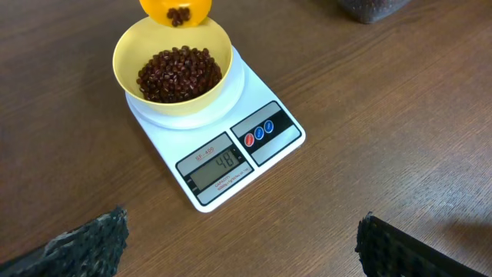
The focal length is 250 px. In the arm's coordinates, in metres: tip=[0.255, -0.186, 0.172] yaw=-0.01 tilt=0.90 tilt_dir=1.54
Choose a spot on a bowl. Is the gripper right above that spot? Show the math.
Bowl: pixel (149, 38)
Where the gripper would land: (240, 247)
Error right in the picture ≈ -0.107 m
Error up in the picture ≈ 0.212 m
Picture right, in the arm's axes = (cos(yaw), sin(yaw)) = (cos(-0.01), sin(-0.01)) = (1.000, -0.010)
Picture up, in the arm's axes = (-sin(yaw), cos(yaw)) = (0.010, 1.000)
Move = error right × picture right + error up × picture up = -0.107 × (1.000, -0.010) + 0.212 × (0.010, 1.000) = (-0.105, 0.213) m
New position = tip + move = (0.255, -0.186) + (-0.105, 0.213) = (0.150, 0.027) m
Distance to move = √((-0.105)² + 0.213²) = 0.237 m
Lined up (within 0.02 m)? 0.237 ≥ 0.02, so no
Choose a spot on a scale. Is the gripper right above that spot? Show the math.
Scale: pixel (221, 145)
Where the gripper would land: (240, 247)
Error right in the picture ≈ -0.024 m
Error up in the picture ≈ 0.105 m
Picture right, in the arm's axes = (cos(yaw), sin(yaw)) = (cos(-0.01), sin(-0.01)) = (1.000, -0.010)
Picture up, in the arm's axes = (-sin(yaw), cos(yaw)) = (0.010, 1.000)
Move = error right × picture right + error up × picture up = -0.024 × (1.000, -0.010) + 0.105 × (0.010, 1.000) = (-0.023, 0.105) m
New position = tip + move = (0.255, -0.186) + (-0.023, 0.105) = (0.232, -0.081) m
Distance to move = √((-0.023)² + 0.105²) = 0.107 m
Lined up (within 0.02 m)? 0.107 ≥ 0.02, so no
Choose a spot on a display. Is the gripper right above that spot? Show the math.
Display: pixel (224, 161)
Where the gripper would land: (240, 247)
Error right in the picture ≈ -0.019 m
Error up in the picture ≈ 0.086 m
Picture right, in the arm's axes = (cos(yaw), sin(yaw)) = (cos(-0.01), sin(-0.01)) = (1.000, -0.010)
Picture up, in the arm's axes = (-sin(yaw), cos(yaw)) = (0.010, 1.000)
Move = error right × picture right + error up × picture up = -0.019 × (1.000, -0.010) + 0.086 × (0.010, 1.000) = (-0.018, 0.086) m
New position = tip + move = (0.255, -0.186) + (-0.018, 0.086) = (0.237, -0.100) m
Distance to move = √((-0.018)² + 0.086²) = 0.088 m
Lined up (within 0.02 m)? 0.088 ≥ 0.02, so no
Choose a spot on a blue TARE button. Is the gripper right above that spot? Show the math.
Blue TARE button: pixel (269, 124)
Where the gripper would land: (240, 247)
Error right in the picture ≈ 0.032 m
Error up in the picture ≈ 0.134 m
Picture right, in the arm's axes = (cos(yaw), sin(yaw)) = (cos(-0.01), sin(-0.01)) = (1.000, -0.010)
Picture up, in the arm's axes = (-sin(yaw), cos(yaw)) = (0.010, 1.000)
Move = error right × picture right + error up × picture up = 0.032 × (1.000, -0.010) + 0.134 × (0.010, 1.000) = (0.033, 0.134) m
New position = tip + move = (0.255, -0.186) + (0.033, 0.134) = (0.288, -0.052) m
Distance to move = √(0.033² + 0.134²) = 0.138 m
Lined up (within 0.02 m)? 0.138 ≥ 0.02, so no
